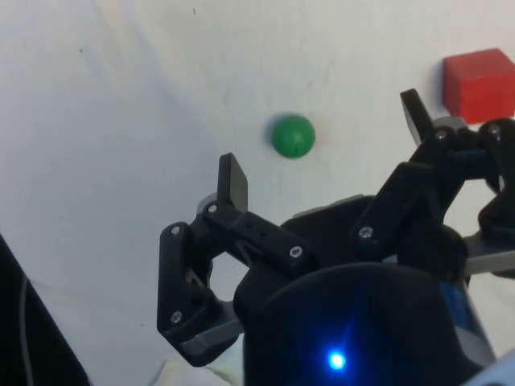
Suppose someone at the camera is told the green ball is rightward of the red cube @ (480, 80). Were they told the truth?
no
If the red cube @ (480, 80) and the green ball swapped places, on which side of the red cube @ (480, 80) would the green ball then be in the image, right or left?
right
